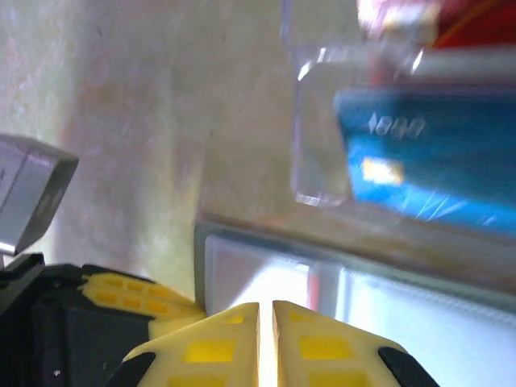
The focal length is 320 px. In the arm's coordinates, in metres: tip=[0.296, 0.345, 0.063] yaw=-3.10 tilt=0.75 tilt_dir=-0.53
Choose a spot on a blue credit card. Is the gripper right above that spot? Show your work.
Blue credit card: at (419, 153)
Going straight down, the gripper lands at: (324, 282)
Offset right in the image ≈ 0.039 m
Offset up in the image ≈ 0.046 m
Image right, in the arm's axes = (cos(yaw), sin(yaw)) = (cos(-3.10), sin(-3.10)) = (-0.999, -0.042)
Image up, in the arm's axes = (-sin(yaw), cos(yaw)) = (0.042, -0.999)
Move = offset right * image right + offset up * image up = 0.039 * (-0.999, -0.042) + 0.046 * (0.042, -0.999) = (-0.037, -0.048) m
Goal = tip + move = (0.296, 0.345) + (-0.037, -0.048) = (0.259, 0.297) m
Distance to move = sqrt((-0.037)^2 + (-0.048)^2) = 0.061 m
Lined up (within 0.02 m)? 0.061 >= 0.02, so no
